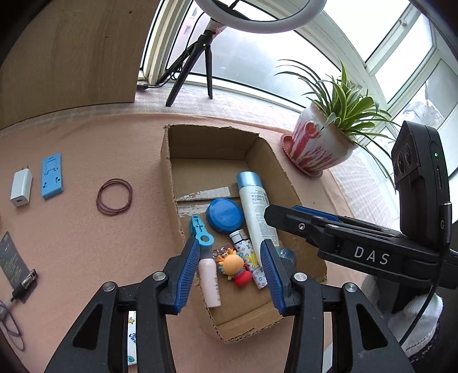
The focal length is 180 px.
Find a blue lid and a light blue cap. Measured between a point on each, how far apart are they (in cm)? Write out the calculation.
Blue lid: at (224, 213), depth ≈ 23.2 cm
Light blue cap: at (249, 179), depth ≈ 25.9 cm
Difference across the image ≈ 5.9 cm
Depth difference = 25.9 − 23.2 = 2.7 cm
Total distance = √(difference across the image² + depth difference²) = √(5.9² + 2.7²) = 6.5 cm
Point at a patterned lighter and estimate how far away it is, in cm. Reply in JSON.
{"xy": [249, 258], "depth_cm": 20.9}
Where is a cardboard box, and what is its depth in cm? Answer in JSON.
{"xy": [169, 183], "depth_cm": 18.0}
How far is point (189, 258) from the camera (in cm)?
9.5
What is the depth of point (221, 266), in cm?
19.1
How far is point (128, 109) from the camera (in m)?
0.286
